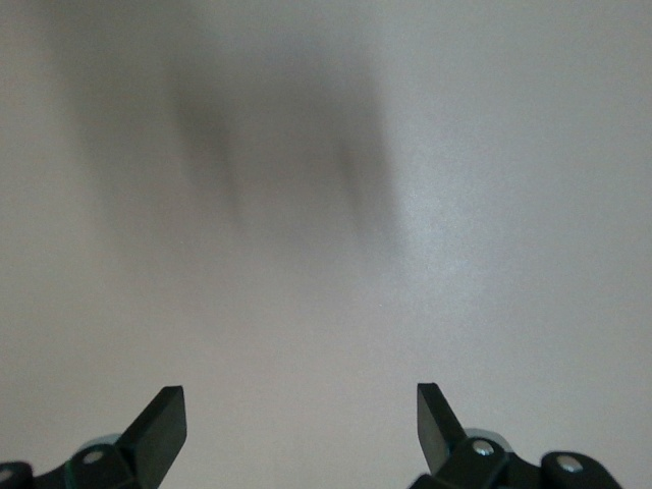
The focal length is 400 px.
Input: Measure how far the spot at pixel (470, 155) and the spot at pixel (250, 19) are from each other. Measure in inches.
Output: 7.5
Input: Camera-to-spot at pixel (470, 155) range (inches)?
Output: 11.5
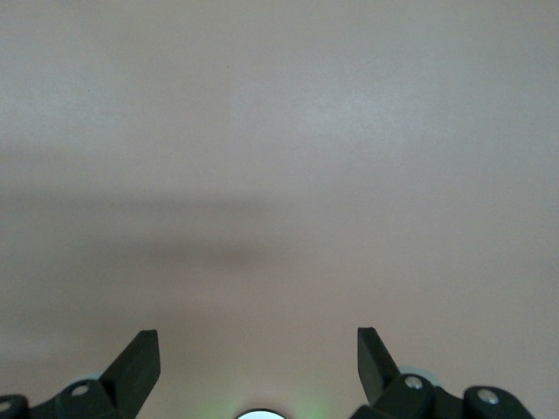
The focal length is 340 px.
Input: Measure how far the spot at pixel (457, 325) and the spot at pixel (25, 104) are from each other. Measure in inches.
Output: 34.9
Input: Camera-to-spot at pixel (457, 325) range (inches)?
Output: 25.3
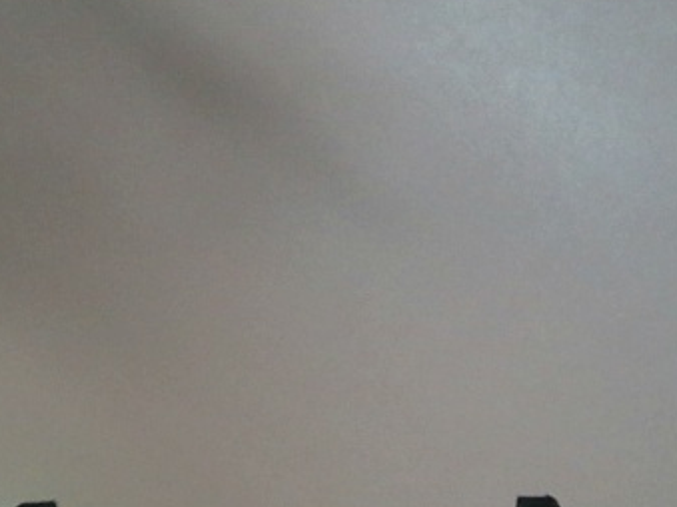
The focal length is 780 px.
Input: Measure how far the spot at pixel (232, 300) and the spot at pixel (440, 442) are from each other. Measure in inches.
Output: 7.9
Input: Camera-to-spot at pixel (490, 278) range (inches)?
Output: 22.8
